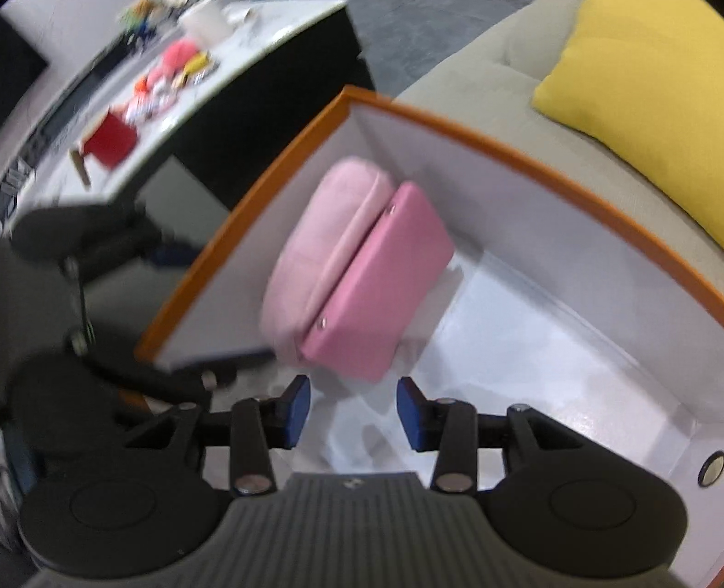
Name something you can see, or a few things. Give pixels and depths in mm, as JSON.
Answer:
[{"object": "white marble table", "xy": [163, 130], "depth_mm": 460}, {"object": "red mug", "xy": [108, 141], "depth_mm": 419}, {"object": "pink case", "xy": [384, 279], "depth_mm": 168}]

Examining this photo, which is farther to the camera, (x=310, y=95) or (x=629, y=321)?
(x=310, y=95)

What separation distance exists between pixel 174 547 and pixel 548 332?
218 millimetres

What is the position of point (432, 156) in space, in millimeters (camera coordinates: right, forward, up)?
(35, 161, 69)

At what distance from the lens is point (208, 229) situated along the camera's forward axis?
0.67 meters

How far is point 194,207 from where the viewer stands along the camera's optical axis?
0.60 metres

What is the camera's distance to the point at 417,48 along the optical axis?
1006 millimetres

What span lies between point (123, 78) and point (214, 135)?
153.4 centimetres

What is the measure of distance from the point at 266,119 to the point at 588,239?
0.63m

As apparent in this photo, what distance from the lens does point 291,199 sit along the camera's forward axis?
167 millimetres

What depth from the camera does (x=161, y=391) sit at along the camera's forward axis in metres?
0.13

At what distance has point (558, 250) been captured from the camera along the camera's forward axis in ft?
0.50

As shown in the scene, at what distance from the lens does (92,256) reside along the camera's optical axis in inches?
4.93

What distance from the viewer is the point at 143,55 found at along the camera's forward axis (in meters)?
1.25

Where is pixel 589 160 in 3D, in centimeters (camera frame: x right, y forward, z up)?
(19.8, 23.6, 11.8)

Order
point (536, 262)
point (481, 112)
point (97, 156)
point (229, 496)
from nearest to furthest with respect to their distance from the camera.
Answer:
point (229, 496) → point (536, 262) → point (481, 112) → point (97, 156)

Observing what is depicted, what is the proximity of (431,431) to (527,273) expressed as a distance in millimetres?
148

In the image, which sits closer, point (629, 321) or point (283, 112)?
point (629, 321)
